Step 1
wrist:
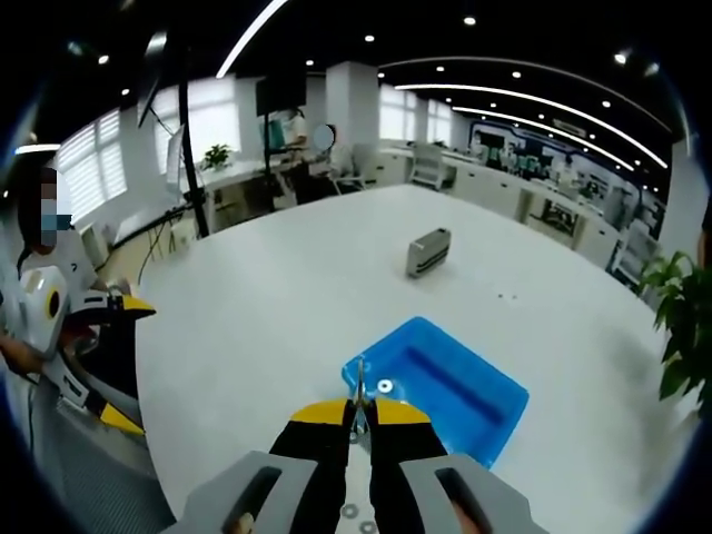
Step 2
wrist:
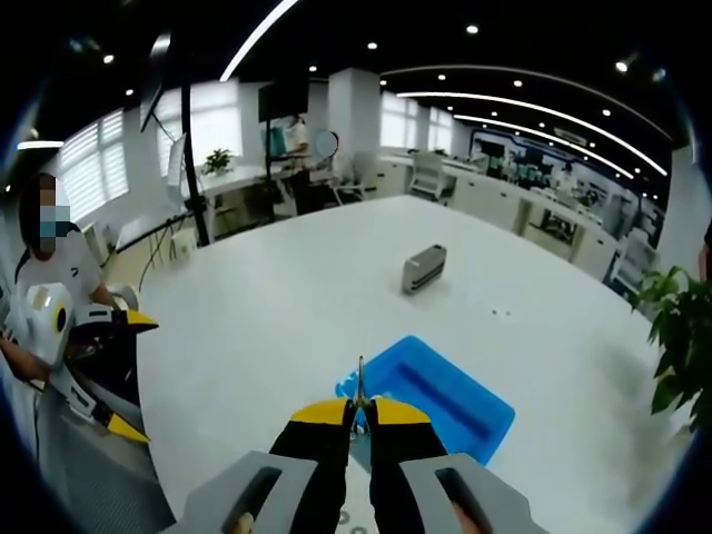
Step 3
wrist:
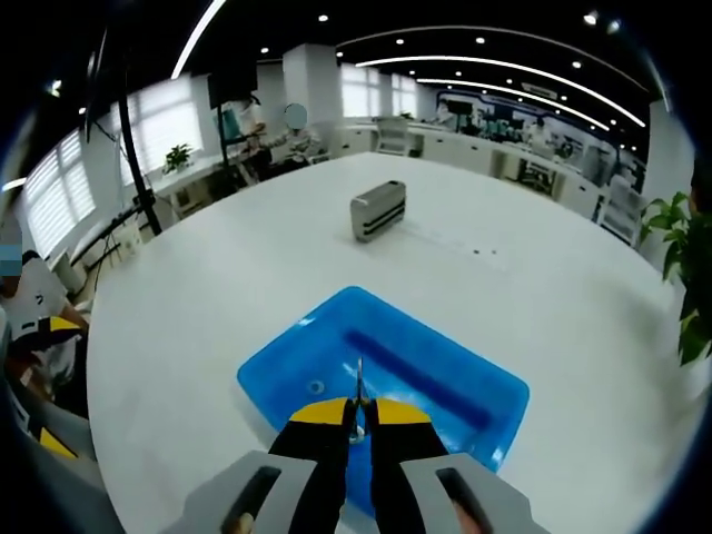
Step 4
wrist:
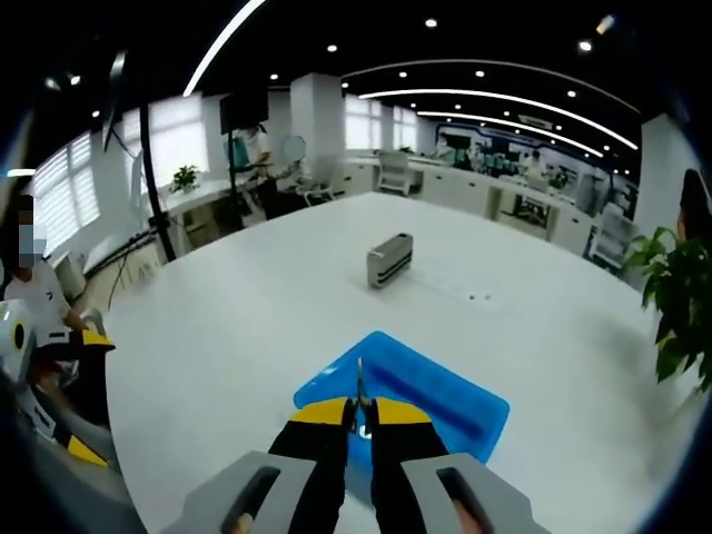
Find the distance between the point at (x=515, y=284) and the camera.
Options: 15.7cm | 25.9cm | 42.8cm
42.8cm

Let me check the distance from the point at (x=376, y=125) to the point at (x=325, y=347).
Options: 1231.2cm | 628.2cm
628.2cm

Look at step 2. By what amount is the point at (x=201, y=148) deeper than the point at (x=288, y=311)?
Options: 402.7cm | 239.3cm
239.3cm

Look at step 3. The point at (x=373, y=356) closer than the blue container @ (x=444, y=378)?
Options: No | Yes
No

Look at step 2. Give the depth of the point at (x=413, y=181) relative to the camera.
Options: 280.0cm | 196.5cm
280.0cm

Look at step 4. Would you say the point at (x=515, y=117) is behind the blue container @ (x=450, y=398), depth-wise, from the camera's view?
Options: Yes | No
Yes

